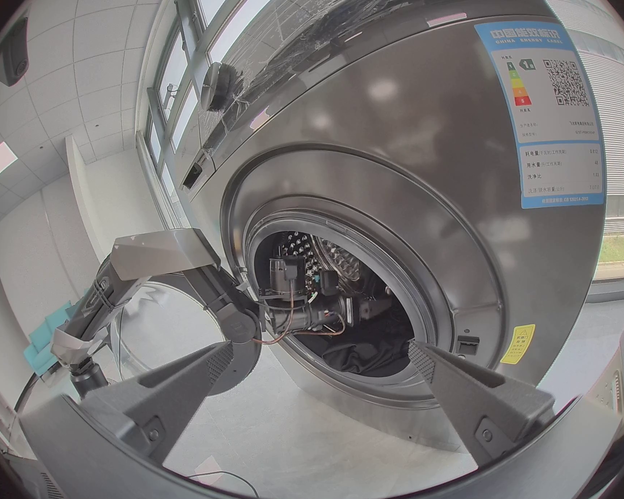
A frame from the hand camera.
### How far from the camera would you say the spot at pixel <170, 148> is, in centimeters? A rough figure will do.
Depth: 196 cm.

### How far from the camera would you say the spot at pixel <357, 364> is, in centimeters? A rough figure will do.
Depth: 32 cm.

### How far from the camera would you say the spot at pixel <469, 213> is, in centimeters? A rough figure will do.
Depth: 9 cm.

### How far from the camera would you say the spot at pixel <466, 220> is, in centimeters? A rough figure will do.
Depth: 10 cm.

